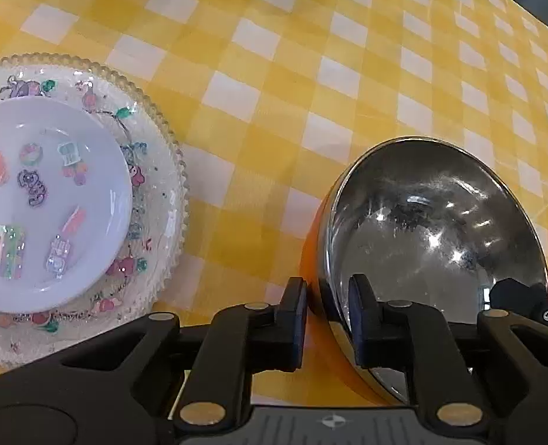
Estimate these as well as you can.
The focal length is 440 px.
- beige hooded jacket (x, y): beige hooded jacket not visible
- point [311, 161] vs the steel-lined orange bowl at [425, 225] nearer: steel-lined orange bowl at [425, 225]
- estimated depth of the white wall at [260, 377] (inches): not in the image
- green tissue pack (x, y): can't see any green tissue pack
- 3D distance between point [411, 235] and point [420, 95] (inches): 6
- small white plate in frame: true
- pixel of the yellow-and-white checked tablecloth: [389, 37]
